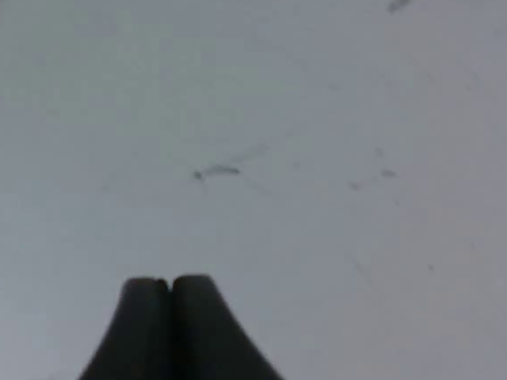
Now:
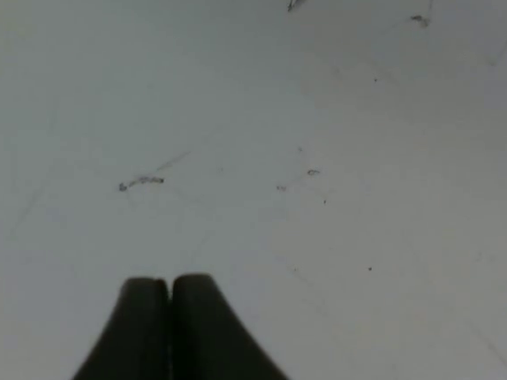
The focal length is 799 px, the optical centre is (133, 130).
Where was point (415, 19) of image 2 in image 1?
out of view
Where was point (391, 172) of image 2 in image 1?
[475, 184]
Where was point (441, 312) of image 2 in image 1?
[503, 317]
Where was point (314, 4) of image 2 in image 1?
[420, 10]
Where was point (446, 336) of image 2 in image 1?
[505, 339]
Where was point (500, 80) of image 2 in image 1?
out of view
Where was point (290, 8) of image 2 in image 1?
[394, 12]
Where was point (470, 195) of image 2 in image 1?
out of view
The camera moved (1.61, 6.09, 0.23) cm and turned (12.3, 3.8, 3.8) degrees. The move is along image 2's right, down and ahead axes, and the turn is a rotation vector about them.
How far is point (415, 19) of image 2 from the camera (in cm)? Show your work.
Match in image 1: out of view, so can't triangulate
Depth by eye ≈ 30.1 cm
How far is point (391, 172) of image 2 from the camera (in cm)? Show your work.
Match in image 1: (475, 184)
Lens distortion: small
With the camera's turn undone = (475, 184) rotated by (-12.3, -3.8, -3.8) degrees = (433, 336)
Parallax in y = 336 − 172 = 164 px
Pixels from centre = 336 − 130 = 206 px
Depth = (focal length × move down − pixels from centre × move ahead) ÷ parallax = (799 × 6.09 − 206 × 0.23) ÷ 164 = (4865.91 − 47.38) ÷ 164 = 4818.53 ÷ 164 = 29.4 cm
